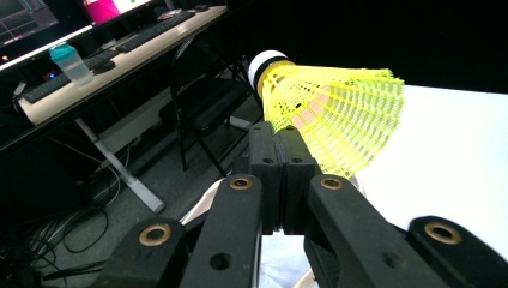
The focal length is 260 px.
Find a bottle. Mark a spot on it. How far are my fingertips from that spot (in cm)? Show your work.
Where the fingertips would meet: at (277, 148), depth ≈ 11.2 cm
Bottle: at (73, 63), depth ≈ 100.7 cm
Forward = object depth - fingertip depth = 100.7 - 11.2 = 89.5 cm
Right of the fingertips ≈ -71.5 cm
Down from the fingertips ≈ -31.9 cm
Straight-line distance = sqrt(forward^2 + right^2 + down^2) = sqrt(89.5^2 + (-71.5)^2 + (-31.9)^2) = 118.9 cm
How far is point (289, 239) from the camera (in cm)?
38.9
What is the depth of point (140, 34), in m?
1.405
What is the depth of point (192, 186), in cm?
152.0
